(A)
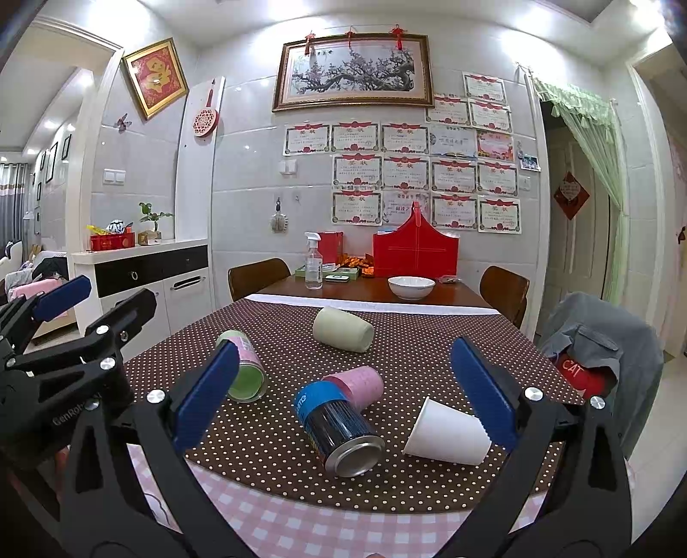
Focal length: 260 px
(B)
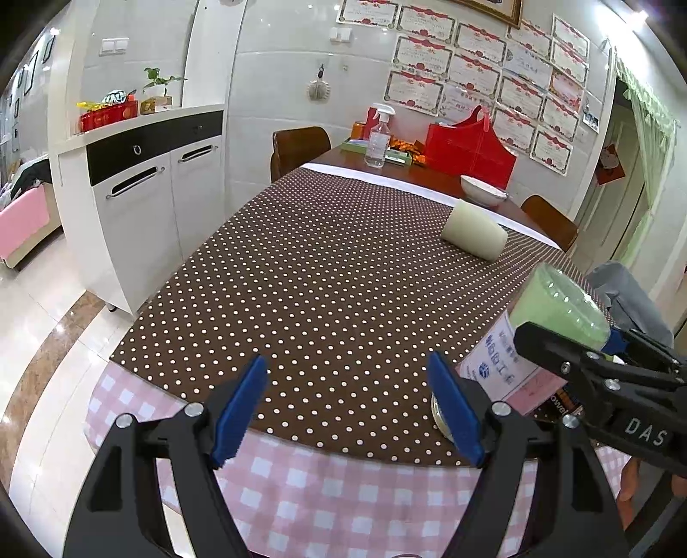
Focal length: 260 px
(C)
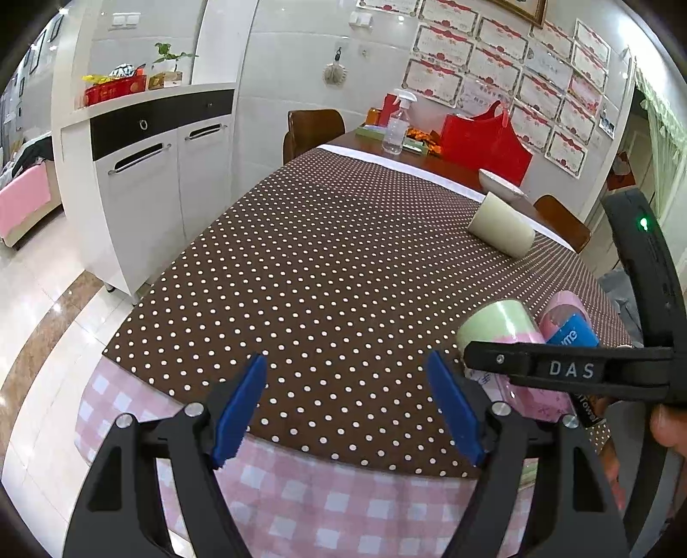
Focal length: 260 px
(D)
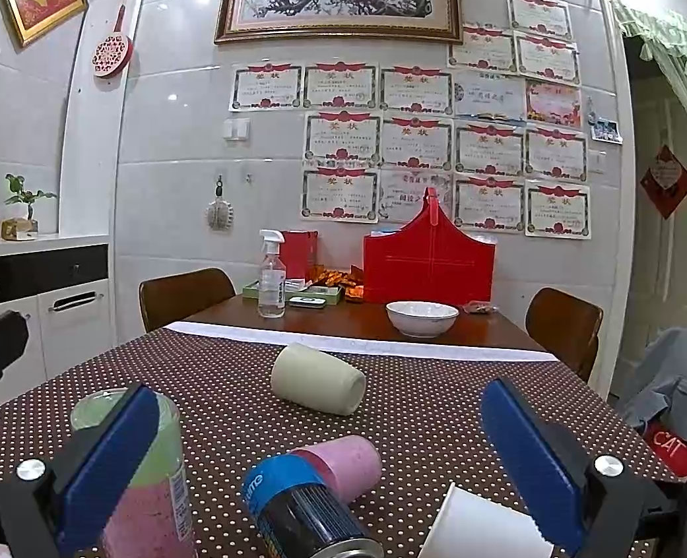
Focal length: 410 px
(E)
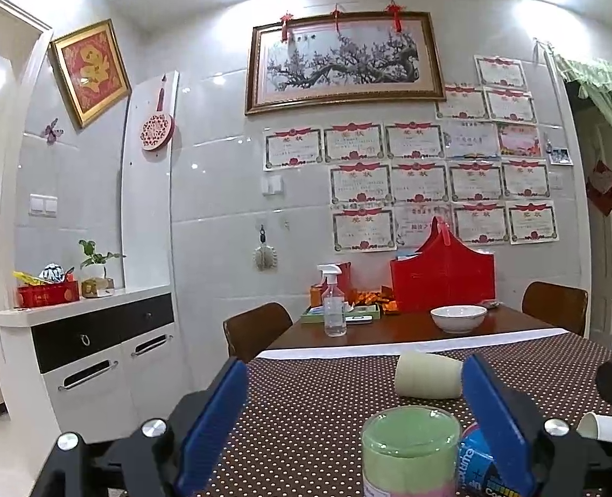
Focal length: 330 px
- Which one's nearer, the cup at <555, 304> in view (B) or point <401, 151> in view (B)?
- the cup at <555, 304> in view (B)
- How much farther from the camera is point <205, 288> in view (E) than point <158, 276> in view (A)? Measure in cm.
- 43.1 cm
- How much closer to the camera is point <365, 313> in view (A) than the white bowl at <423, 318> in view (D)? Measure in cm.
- 12.5 cm
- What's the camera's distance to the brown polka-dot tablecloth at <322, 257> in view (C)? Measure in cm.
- ~26.5 cm
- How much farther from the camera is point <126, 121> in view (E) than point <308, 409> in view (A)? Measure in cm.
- 140.3 cm
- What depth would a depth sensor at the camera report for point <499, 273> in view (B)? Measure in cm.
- ~39.3 cm
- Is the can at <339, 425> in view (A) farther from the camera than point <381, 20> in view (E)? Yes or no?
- no
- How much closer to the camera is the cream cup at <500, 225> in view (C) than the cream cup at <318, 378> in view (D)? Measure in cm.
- 14.0 cm
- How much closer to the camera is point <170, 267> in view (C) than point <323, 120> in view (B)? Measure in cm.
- 92.9 cm
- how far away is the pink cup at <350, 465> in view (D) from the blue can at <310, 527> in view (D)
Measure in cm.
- ~9.8 cm
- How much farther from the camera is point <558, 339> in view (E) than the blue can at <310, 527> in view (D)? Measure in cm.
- 39.9 cm
